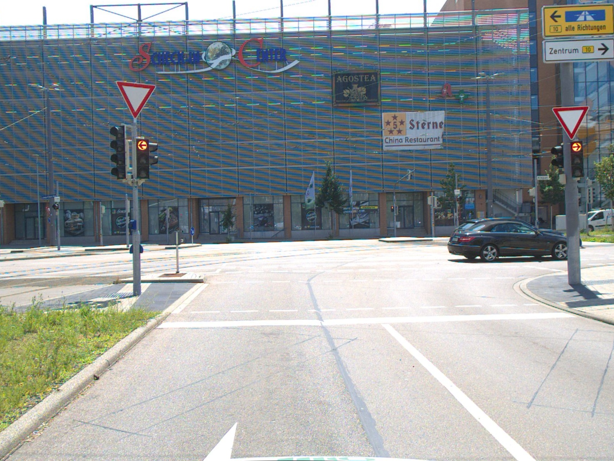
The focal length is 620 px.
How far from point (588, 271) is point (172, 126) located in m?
57.3

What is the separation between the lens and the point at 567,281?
15221 mm

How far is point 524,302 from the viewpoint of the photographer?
39.3 ft

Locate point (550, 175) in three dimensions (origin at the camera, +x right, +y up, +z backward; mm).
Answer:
(24312, 5220, -62305)

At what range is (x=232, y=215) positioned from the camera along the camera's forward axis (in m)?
60.2

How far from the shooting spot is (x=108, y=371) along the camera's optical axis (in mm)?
6423

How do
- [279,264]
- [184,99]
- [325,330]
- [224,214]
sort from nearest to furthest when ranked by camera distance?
1. [325,330]
2. [279,264]
3. [224,214]
4. [184,99]

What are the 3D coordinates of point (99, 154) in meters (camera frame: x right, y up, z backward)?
(-23.14, 8.09, -68.73)

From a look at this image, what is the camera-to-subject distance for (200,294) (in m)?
13.5

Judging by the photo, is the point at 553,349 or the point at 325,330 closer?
the point at 553,349

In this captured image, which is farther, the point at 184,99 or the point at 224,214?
the point at 184,99

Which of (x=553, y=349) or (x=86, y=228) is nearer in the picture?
(x=553, y=349)

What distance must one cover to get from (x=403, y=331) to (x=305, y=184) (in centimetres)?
6026

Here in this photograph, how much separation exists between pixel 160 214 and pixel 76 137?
12.5 m

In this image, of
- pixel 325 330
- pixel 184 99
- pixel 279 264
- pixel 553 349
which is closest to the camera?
pixel 553 349

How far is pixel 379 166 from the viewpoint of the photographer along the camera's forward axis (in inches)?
2720

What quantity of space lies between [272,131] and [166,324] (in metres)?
60.5

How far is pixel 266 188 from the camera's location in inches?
2718

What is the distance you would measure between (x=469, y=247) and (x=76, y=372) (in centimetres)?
1809

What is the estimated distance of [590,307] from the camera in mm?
10940

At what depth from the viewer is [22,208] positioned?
2811 inches

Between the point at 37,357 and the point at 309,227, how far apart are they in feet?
207

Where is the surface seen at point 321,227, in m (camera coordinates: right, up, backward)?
(1.56, 0.33, -69.66)
